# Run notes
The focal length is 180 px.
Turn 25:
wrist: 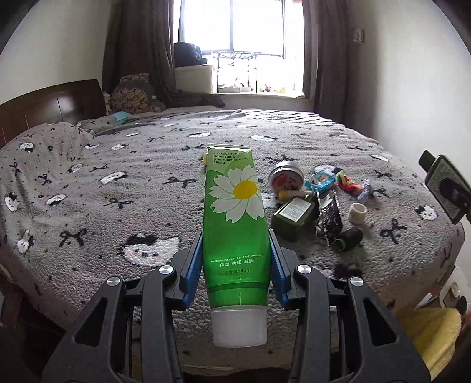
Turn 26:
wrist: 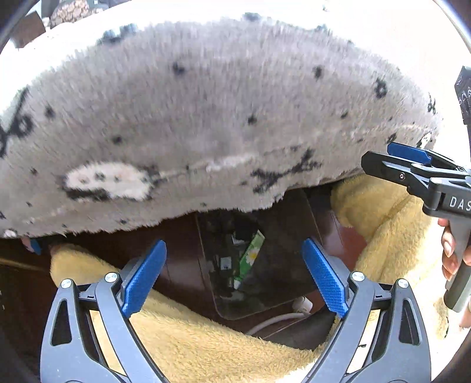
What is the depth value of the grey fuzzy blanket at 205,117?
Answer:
roughly 11.6 cm
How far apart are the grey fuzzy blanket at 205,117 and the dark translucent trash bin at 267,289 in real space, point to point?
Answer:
roughly 42.1 cm
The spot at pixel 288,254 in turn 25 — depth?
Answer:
roughly 9.3 cm
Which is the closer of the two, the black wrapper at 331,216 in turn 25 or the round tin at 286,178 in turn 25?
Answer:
the black wrapper
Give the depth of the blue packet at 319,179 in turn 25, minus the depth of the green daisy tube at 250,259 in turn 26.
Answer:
-6.5 cm
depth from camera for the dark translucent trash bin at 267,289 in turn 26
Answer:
roughly 39.6 cm
